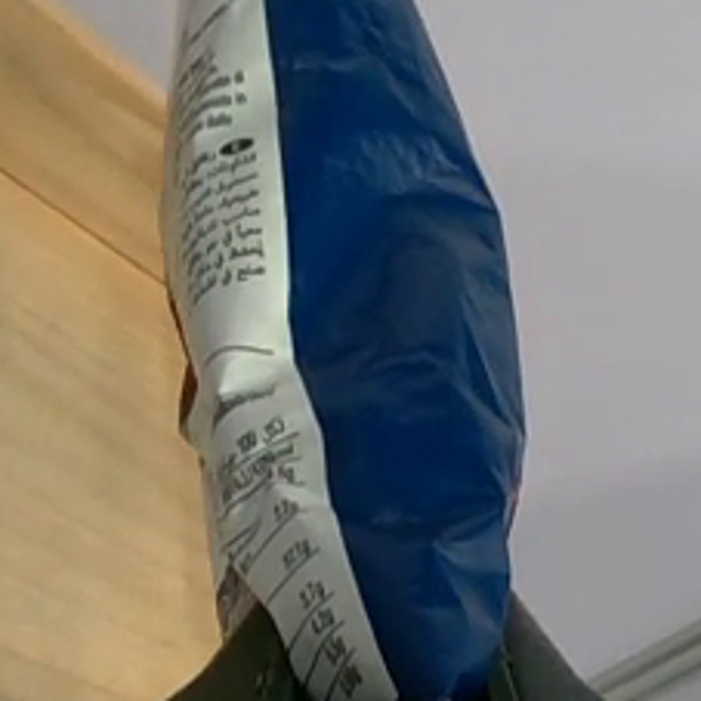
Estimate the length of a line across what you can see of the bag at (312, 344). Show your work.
Real size ≈ 3.2 cm
Edges: (189, 358), (511, 324)
Apparent size = √((511 − 189)² + (358 − 324)²) = 324 px
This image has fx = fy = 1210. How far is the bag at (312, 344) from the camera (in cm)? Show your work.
Depth = focal length × real size ÷ apparent size = 1210 × 3.2 ÷ 324 = 12.0 cm
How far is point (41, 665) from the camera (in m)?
0.286
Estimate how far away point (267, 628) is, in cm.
11.9
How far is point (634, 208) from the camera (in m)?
0.657
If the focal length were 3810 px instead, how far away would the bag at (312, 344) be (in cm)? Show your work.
Depth = focal length × real size ÷ apparent size = 3810 × 3.2 ÷ 324 = 37.6 cm
